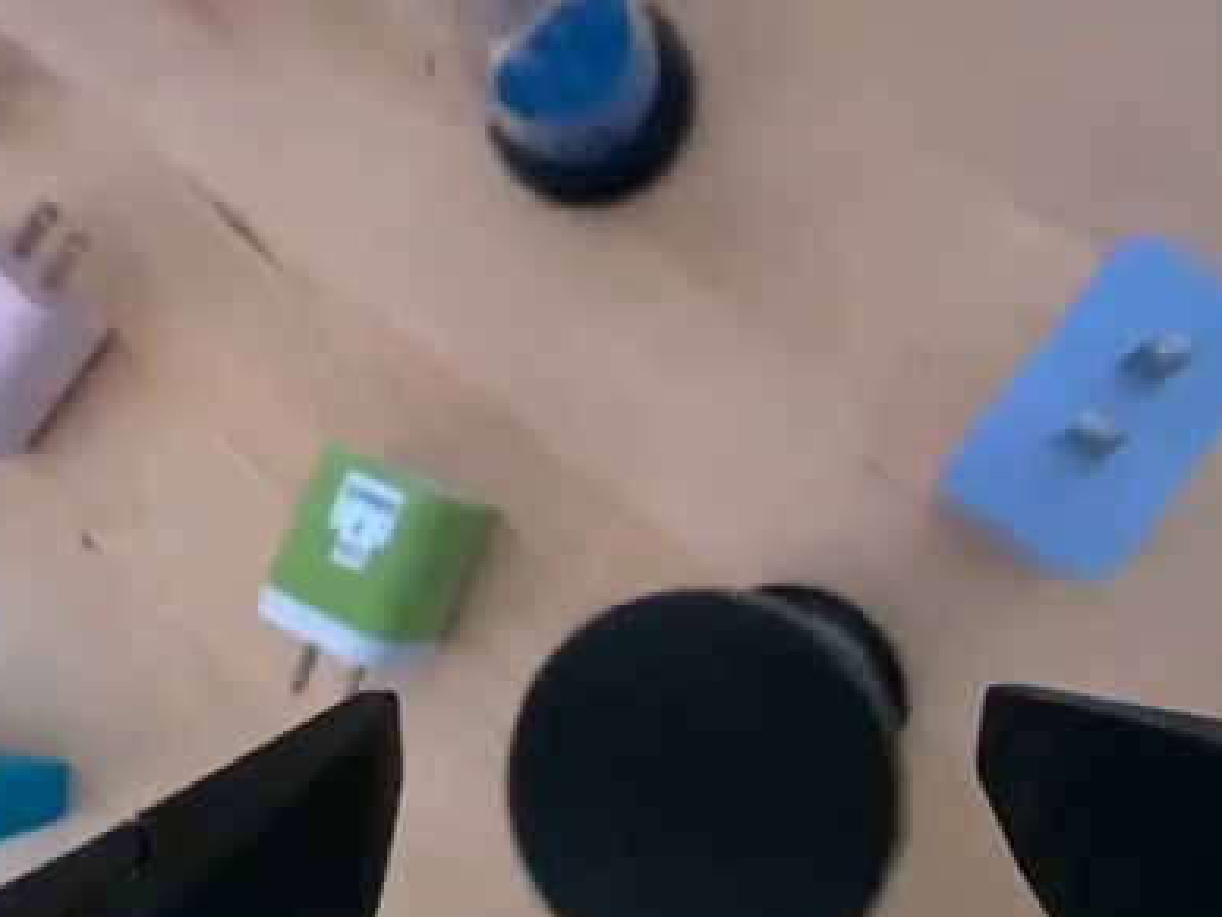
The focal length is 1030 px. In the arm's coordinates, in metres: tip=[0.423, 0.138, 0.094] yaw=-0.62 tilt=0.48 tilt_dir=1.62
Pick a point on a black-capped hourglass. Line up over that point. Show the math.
Black-capped hourglass: pixel (703, 786)
Going straight down, the gripper lands at: (712, 731)
Offset right in the picture ~ -0.001 m
Offset up in the picture ~ -0.006 m
Picture right, in the arm's axes = (cos(yaw), sin(yaw)) = (cos(-0.62), sin(-0.62)) = (0.814, -0.581)
Picture up, in the arm's axes = (-sin(yaw), cos(yaw)) = (0.581, 0.814)
Move = offset right * picture right + offset up * picture up = -0.001 * (0.814, -0.581) + (-0.006) * (0.581, 0.814) = (-0.004, -0.004) m
Target = tip + move = (0.423, 0.138) + (-0.004, -0.004) = (0.419, 0.134) m
Length of the move = sqrt((-0.004)**2 + (-0.004)**2) = 0.006 m
Already lined up (within 0.02 m)? 0.006 < 0.02, so yes
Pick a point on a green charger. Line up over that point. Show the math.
Green charger: pixel (376, 565)
Going straight down, the gripper lands at: (712, 731)
Offset right in the picture ~ -0.082 m
Offset up in the picture ~ 0.019 m
Picture right, in the arm's axes = (cos(yaw), sin(yaw)) = (cos(-0.62), sin(-0.62)) = (0.814, -0.581)
Picture up, in the arm's axes = (-sin(yaw), cos(yaw)) = (0.581, 0.814)
Move = offset right * picture right + offset up * picture up = -0.082 * (0.814, -0.581) + 0.019 * (0.581, 0.814) = (-0.056, 0.063) m
Target = tip + move = (0.423, 0.138) + (-0.056, 0.063) = (0.367, 0.201) m
Length of the move = sqrt((-0.056)**2 + 0.063**2) = 0.084 m
Already lined up (within 0.02 m)? 0.084 >= 0.02, so no
